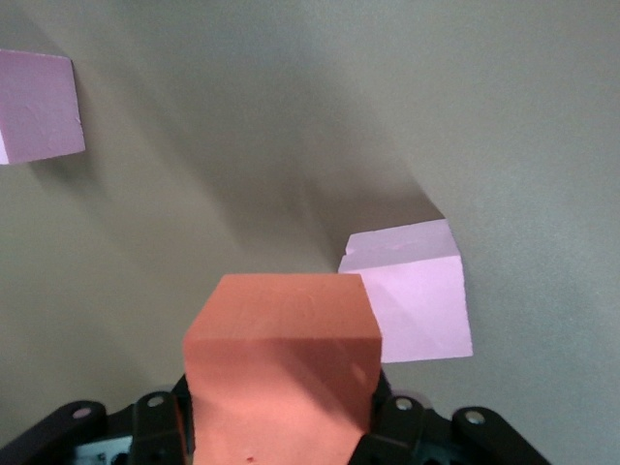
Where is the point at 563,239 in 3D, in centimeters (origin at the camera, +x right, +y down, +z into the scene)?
(15.0, 0.2, 22.2)

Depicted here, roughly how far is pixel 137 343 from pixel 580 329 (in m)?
0.343

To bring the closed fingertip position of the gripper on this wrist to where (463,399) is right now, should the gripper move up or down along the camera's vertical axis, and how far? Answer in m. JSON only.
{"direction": "down", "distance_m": 0.058}

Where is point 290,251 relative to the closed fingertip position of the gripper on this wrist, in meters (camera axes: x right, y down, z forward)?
(-0.006, -0.052, 0.102)

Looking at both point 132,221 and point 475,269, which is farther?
point 132,221

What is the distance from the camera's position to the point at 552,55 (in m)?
0.193

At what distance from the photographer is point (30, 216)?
1.016ft

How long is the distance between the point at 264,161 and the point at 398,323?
5.21 inches

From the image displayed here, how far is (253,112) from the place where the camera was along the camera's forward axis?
239 mm

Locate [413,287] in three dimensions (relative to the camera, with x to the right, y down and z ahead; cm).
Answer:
(5.1, 2.6, 19.2)

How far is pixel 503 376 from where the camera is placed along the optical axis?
0.262 m

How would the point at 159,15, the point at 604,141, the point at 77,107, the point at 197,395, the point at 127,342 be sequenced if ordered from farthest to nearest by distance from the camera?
1. the point at 127,342
2. the point at 77,107
3. the point at 159,15
4. the point at 604,141
5. the point at 197,395

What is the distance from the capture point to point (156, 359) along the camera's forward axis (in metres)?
0.333

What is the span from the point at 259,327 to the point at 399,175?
148 millimetres

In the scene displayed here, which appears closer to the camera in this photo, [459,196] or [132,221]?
[459,196]

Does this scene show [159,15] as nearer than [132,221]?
Yes

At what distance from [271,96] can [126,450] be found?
0.648 feet

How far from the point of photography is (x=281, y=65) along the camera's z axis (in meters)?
0.225

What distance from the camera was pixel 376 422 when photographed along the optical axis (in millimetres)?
106

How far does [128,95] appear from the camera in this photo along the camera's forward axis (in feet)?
0.834

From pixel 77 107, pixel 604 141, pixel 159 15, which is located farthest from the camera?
pixel 77 107

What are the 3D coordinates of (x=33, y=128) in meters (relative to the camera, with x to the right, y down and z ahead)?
(-0.177, -0.069, 0.235)

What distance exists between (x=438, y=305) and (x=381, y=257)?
3.8cm

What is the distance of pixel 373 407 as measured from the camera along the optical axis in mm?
121

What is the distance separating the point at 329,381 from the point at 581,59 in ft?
0.670

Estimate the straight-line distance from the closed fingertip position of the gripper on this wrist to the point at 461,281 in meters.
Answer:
0.095

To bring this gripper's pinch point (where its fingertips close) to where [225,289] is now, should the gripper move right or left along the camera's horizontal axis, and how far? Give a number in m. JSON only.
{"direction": "left", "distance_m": 0.025}
